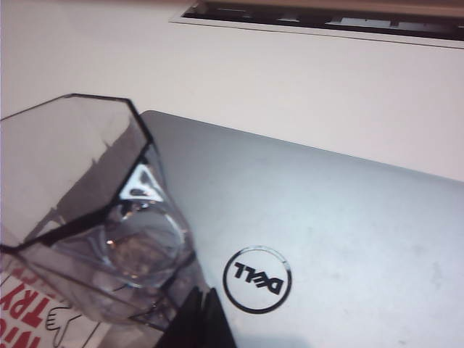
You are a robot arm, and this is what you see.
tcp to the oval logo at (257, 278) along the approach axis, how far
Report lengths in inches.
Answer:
2.8 in
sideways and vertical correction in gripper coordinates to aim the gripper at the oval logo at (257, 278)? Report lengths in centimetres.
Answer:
Right 2.0 cm, down 7.2 cm
